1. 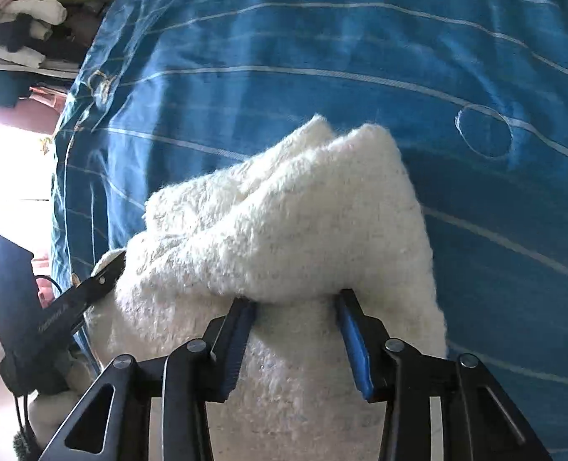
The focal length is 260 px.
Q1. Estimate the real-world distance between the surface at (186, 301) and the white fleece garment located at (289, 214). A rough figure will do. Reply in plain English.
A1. Between the surface at (186, 301) and the white fleece garment located at (289, 214), the distance is 7 cm.

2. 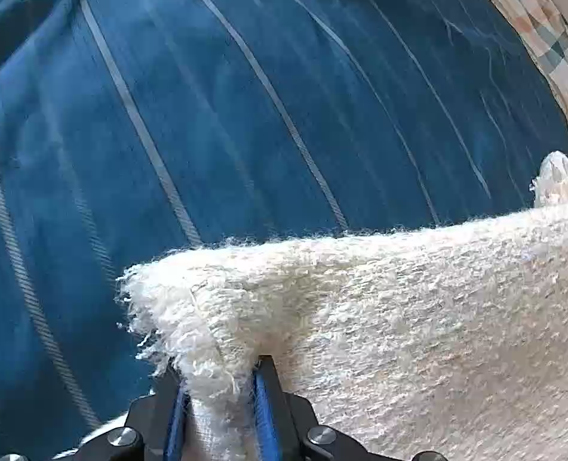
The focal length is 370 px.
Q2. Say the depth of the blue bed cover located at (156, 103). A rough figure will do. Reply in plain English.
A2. The blue bed cover located at (156, 103) appears at a camera distance of 18 cm.

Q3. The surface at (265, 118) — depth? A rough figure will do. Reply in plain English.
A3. The surface at (265, 118) has a depth from the camera of 20 cm.

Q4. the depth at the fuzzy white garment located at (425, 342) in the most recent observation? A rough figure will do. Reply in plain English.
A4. The camera sees the fuzzy white garment located at (425, 342) in the most recent observation at a depth of 14 cm.

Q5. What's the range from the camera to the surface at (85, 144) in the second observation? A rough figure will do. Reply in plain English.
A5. Relative to the camera, the surface at (85, 144) in the second observation sits at a depth of 16 cm.

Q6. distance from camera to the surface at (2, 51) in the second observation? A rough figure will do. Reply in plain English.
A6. The camera is separated from the surface at (2, 51) in the second observation by 15 cm.

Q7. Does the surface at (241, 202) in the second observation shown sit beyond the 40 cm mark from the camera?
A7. nope

